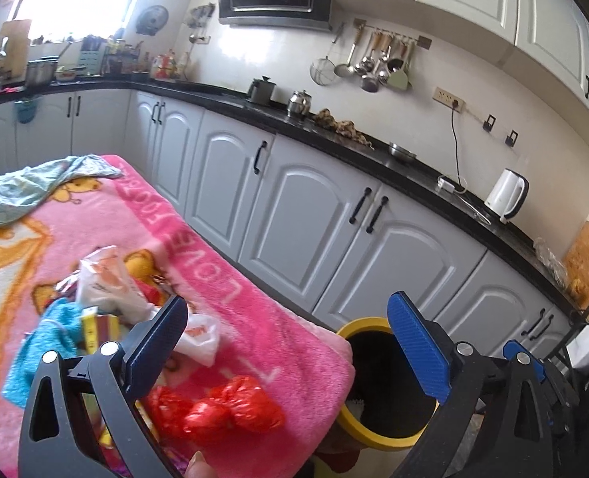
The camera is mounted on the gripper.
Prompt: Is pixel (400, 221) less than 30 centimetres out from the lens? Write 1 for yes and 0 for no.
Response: 0

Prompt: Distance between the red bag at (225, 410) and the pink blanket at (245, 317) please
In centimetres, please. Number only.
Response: 15.7

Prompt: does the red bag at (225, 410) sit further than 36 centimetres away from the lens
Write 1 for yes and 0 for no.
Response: 0

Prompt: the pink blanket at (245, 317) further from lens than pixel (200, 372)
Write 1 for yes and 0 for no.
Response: 1

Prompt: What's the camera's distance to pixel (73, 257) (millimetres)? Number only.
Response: 252

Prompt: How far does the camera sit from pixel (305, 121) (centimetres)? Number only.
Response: 101.6

